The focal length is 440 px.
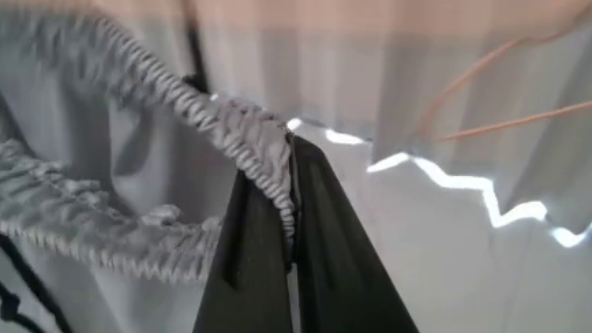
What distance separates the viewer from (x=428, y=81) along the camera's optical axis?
1.268m

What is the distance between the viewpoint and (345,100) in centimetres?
144.2

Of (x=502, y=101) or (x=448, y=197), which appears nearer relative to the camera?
(x=502, y=101)

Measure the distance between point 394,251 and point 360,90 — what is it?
1.608 ft

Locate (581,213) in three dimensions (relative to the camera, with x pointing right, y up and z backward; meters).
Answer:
(0.751, -0.125, -1.263)

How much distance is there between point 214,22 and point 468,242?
1051mm

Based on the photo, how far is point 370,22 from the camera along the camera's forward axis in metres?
1.210

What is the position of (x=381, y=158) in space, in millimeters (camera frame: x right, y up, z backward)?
(271, 25, -1490)

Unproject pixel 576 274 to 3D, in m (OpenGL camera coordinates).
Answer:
(0.728, -0.285, -1.247)

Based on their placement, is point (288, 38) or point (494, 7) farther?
point (288, 38)

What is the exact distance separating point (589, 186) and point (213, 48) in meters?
1.194

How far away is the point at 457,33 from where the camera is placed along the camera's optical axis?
3.713 ft

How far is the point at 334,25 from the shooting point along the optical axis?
126.9cm

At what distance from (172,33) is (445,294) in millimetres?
1226

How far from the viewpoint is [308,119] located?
1.600 metres

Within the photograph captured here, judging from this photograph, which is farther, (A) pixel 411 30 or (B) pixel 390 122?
(B) pixel 390 122

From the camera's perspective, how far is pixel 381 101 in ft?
4.385

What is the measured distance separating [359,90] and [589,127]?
1.902 feet

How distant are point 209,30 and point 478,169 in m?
0.978

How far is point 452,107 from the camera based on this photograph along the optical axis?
1.276 metres

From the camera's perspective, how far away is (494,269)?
4.156 feet
